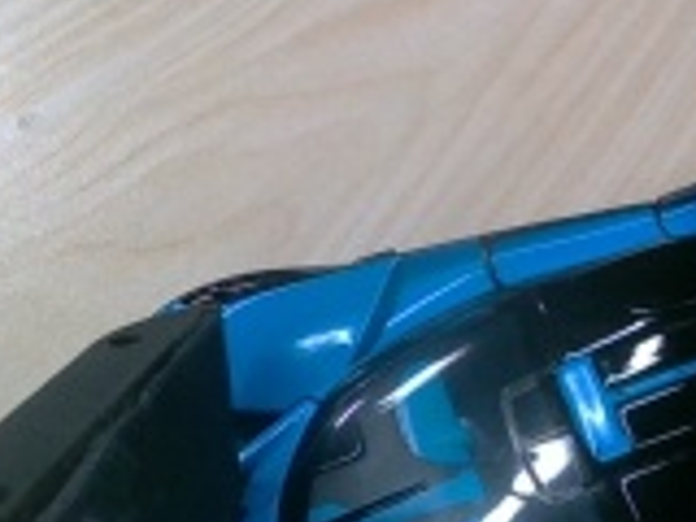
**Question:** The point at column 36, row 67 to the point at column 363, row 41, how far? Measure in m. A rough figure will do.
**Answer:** 0.06m

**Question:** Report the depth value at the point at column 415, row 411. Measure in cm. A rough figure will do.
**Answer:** 10cm

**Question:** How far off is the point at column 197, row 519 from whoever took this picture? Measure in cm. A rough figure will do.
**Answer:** 9cm

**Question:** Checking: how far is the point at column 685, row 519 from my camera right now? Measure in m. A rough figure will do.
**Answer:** 0.09m

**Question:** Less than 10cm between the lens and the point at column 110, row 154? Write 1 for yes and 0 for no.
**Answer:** 0

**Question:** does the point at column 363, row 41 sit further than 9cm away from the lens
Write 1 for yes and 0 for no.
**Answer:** 1

